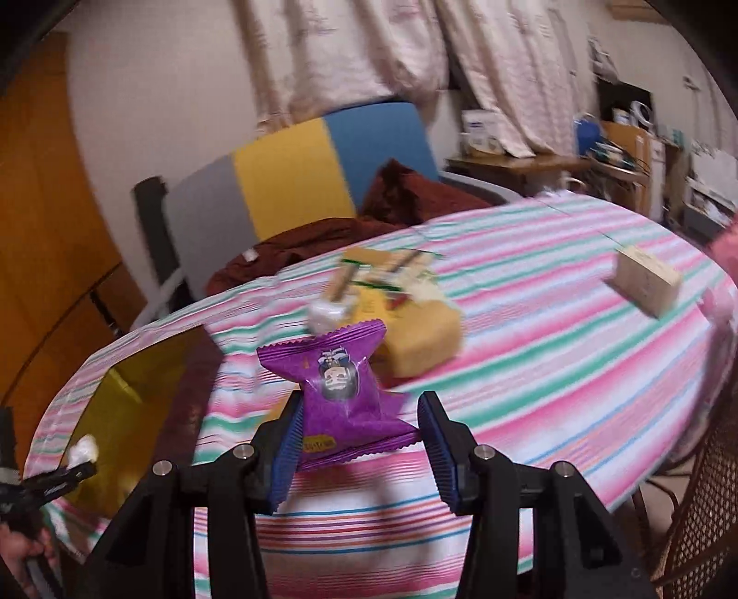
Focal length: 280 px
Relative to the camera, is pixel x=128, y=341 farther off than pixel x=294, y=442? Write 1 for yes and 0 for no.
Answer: 1
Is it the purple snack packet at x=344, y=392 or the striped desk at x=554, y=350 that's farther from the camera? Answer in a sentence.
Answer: In this photo, of the purple snack packet at x=344, y=392 and the striped desk at x=554, y=350, the more distant one is the striped desk.
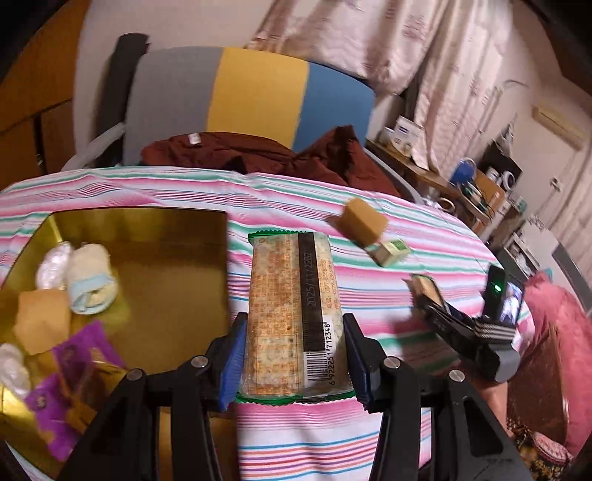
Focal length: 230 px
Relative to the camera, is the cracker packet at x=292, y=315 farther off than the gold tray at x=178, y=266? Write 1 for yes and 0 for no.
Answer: 0
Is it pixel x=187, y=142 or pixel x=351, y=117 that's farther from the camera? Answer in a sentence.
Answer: In this photo, of pixel x=187, y=142 and pixel x=351, y=117, the more distant one is pixel x=351, y=117.
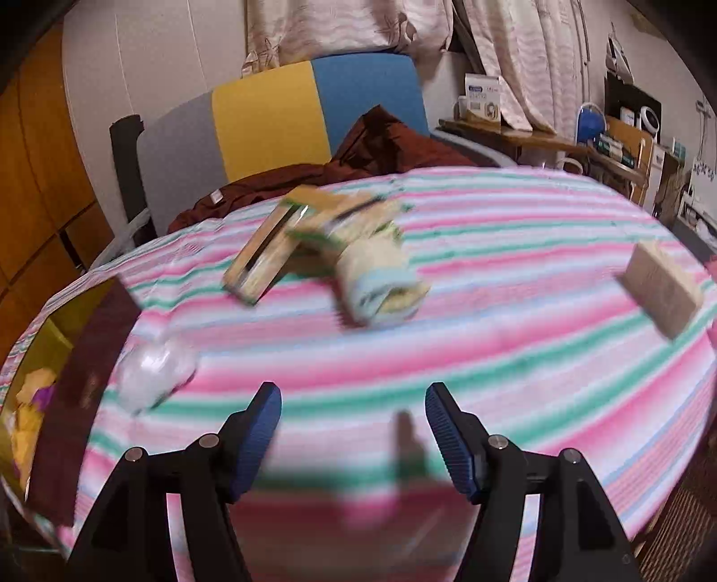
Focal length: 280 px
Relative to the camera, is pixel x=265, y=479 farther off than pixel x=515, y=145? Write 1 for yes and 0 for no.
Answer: 0
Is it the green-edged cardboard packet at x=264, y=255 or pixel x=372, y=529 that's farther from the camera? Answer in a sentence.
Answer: In this photo, of the green-edged cardboard packet at x=264, y=255 and pixel x=372, y=529, the more distant one is the green-edged cardboard packet at x=264, y=255.
